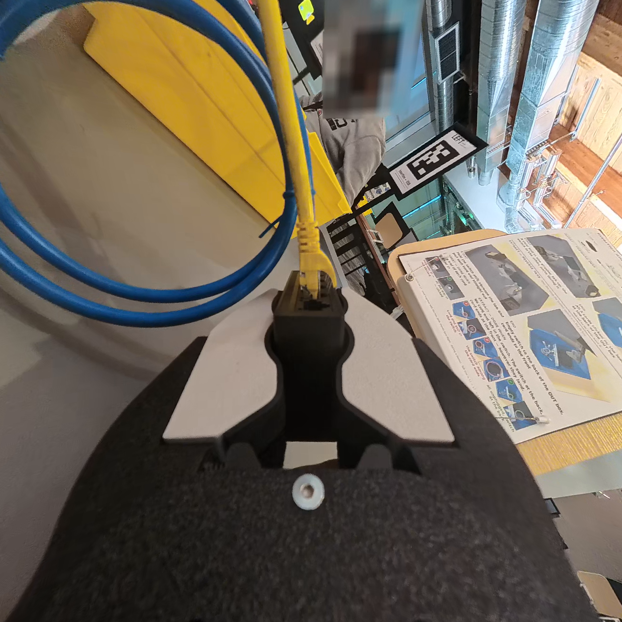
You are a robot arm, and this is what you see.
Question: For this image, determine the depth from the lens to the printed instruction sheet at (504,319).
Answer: Depth: 36.8 cm.

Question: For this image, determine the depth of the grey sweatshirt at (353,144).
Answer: Depth: 111.8 cm.

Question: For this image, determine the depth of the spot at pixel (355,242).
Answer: Depth: 283.6 cm.

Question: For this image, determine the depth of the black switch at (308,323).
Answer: Depth: 8.7 cm.

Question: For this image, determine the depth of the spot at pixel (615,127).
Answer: Depth: 287.7 cm.

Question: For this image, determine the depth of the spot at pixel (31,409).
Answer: Depth: 9.1 cm.

